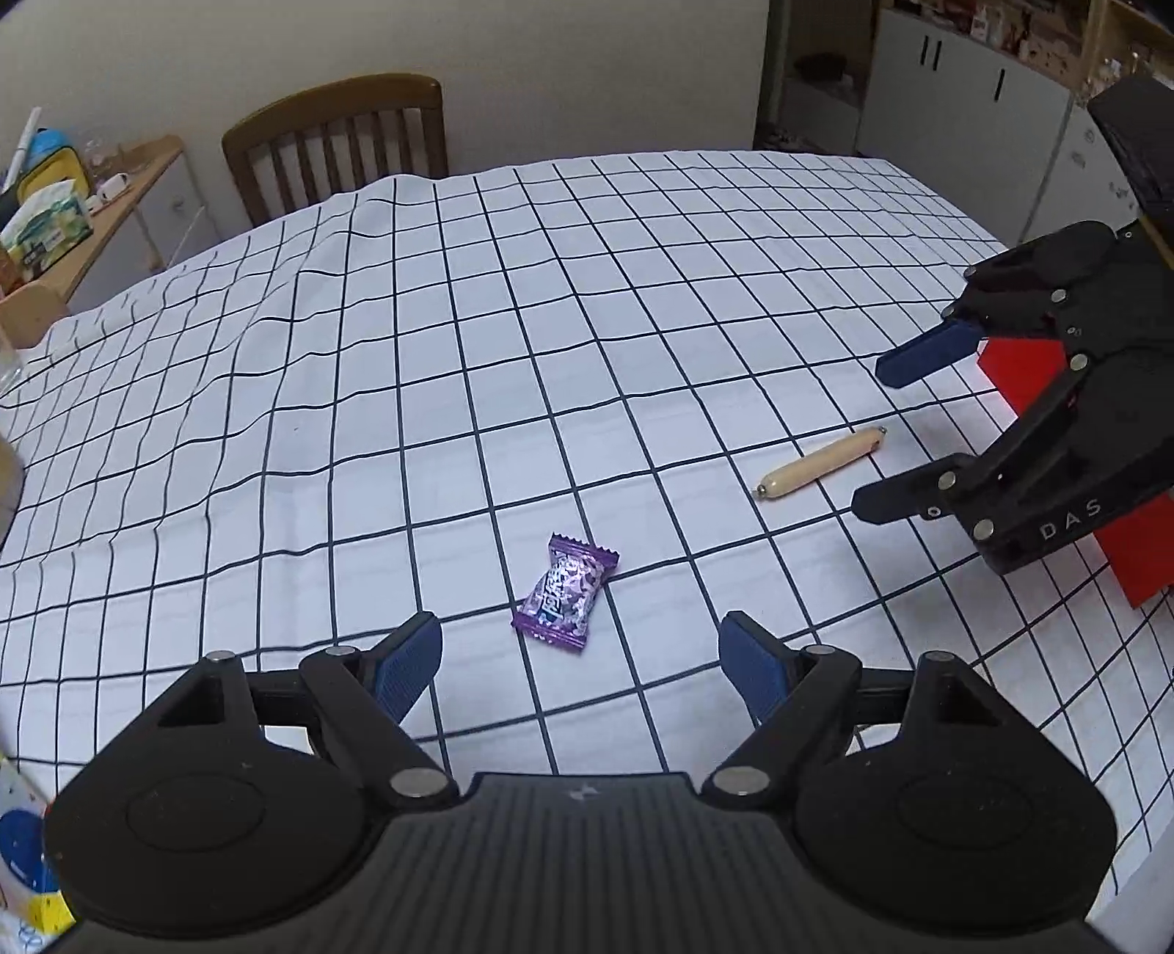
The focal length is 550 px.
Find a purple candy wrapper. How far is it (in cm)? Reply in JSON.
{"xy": [556, 610], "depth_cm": 20.0}
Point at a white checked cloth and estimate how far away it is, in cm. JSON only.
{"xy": [344, 422], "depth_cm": 26.6}
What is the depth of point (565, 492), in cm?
24.0
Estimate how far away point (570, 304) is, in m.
0.317
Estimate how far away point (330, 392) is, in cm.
27.9
